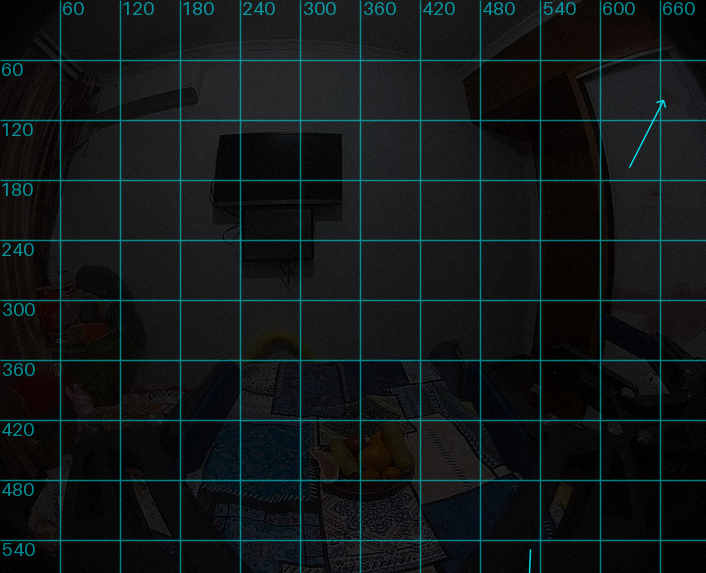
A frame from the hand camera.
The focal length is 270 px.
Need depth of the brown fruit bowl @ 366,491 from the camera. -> Approx. 0.37 m.
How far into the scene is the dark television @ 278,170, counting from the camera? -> Approx. 1.36 m.
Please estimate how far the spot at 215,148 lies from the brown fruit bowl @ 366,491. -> Approx. 1.72 m.
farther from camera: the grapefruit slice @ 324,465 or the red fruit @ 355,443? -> The red fruit.
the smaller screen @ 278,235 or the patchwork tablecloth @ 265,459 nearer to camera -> The patchwork tablecloth.
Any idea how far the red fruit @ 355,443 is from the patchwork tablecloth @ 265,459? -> Approx. 0.19 m.
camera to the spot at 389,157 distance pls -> Approx. 1.58 m.
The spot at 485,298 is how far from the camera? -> Approx. 1.89 m.
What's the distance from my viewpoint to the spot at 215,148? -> Approx. 1.31 m.
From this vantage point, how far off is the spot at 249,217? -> Approx. 1.35 m.
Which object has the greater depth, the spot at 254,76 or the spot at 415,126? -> The spot at 415,126.
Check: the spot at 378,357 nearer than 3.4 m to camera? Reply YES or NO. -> YES.
